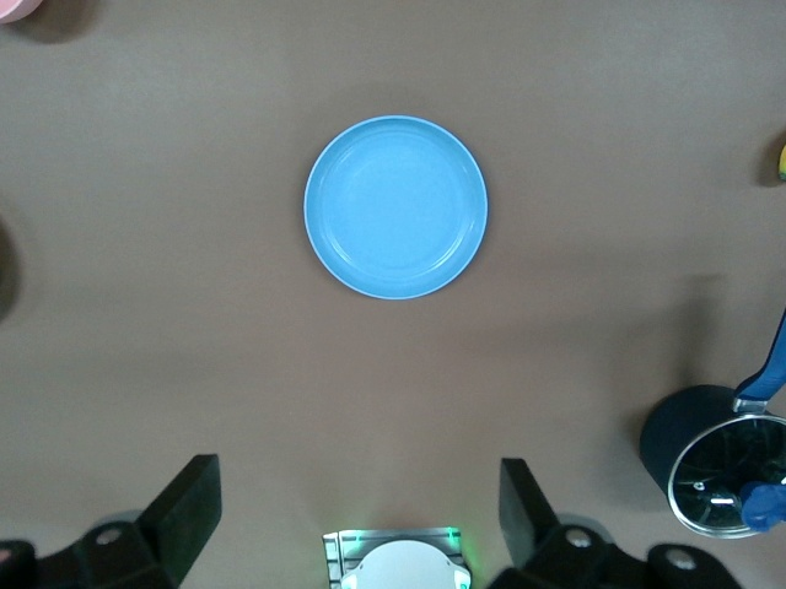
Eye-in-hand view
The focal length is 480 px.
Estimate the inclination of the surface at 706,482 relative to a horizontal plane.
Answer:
Approx. 9°.
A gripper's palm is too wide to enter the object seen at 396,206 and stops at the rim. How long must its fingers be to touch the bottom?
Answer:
Approx. 1.2 cm.
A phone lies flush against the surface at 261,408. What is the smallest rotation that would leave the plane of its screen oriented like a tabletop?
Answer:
Approx. 0°.
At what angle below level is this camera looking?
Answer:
Approx. 73°.
